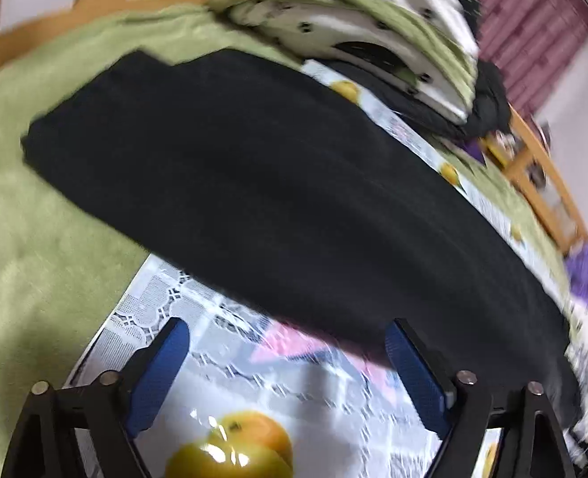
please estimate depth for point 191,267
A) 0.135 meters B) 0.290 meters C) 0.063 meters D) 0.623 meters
A
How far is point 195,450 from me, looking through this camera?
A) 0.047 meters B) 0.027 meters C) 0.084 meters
C
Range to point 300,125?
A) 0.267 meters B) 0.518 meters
A
